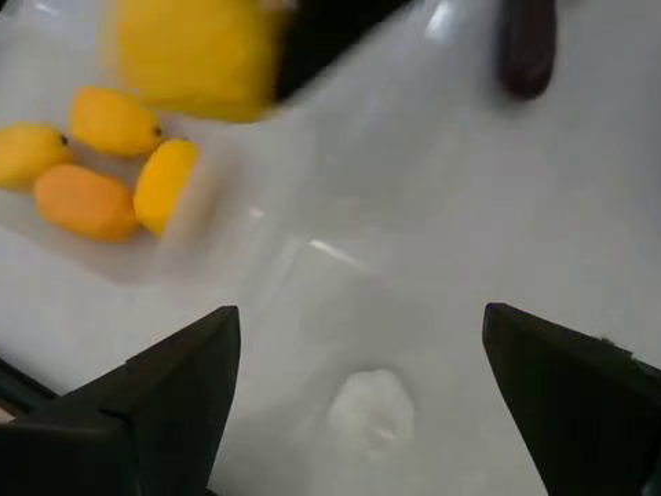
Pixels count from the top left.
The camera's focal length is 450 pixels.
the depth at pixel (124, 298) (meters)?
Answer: Maybe 0.330 meters.
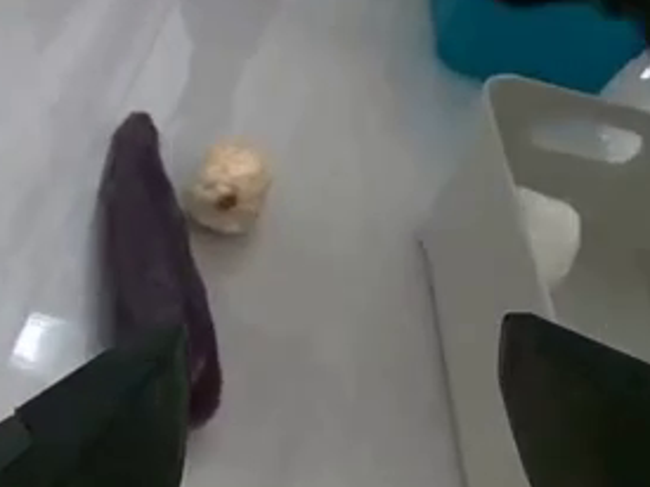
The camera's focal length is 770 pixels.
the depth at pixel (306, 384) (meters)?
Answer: Maybe 0.298 meters.
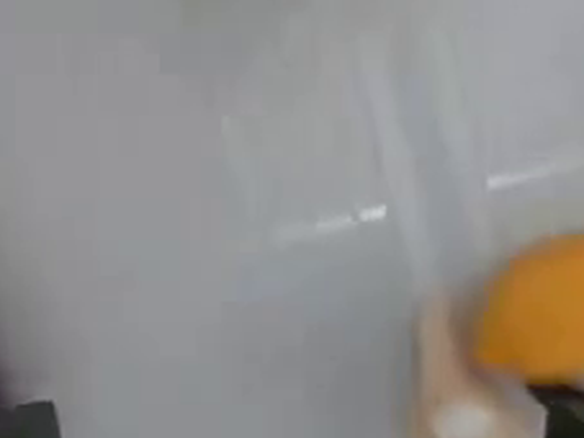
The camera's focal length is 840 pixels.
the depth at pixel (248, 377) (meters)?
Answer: Maybe 0.327 meters.
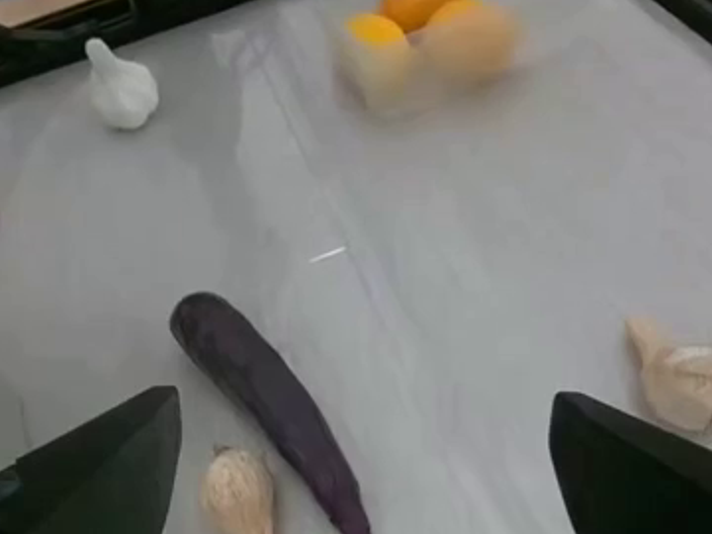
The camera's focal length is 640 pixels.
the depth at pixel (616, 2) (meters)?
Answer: Maybe 0.541 meters.
